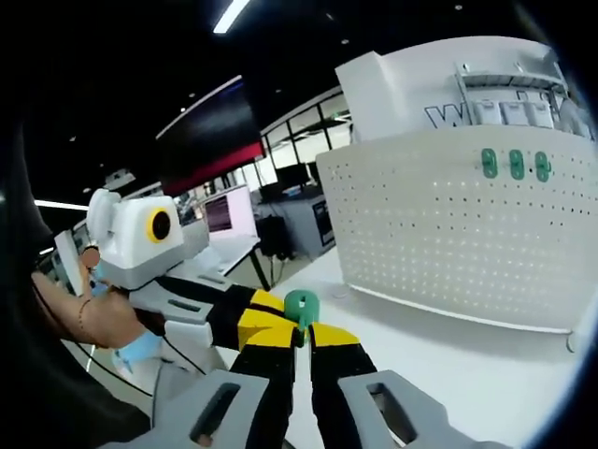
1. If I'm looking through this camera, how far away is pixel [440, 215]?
In this image, the depth of pixel [440, 215] is roughly 11.2 inches.
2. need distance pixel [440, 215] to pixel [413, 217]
The vector from pixel [440, 215] to pixel [413, 217] has a length of 2.2 inches.
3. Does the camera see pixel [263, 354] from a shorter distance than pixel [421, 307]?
yes
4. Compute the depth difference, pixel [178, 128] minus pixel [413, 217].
The depth of pixel [178, 128] exceeds that of pixel [413, 217] by 12.8 inches.
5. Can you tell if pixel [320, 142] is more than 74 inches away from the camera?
yes
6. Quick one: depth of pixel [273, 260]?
The z-distance from the camera to pixel [273, 260] is 114.0 inches.
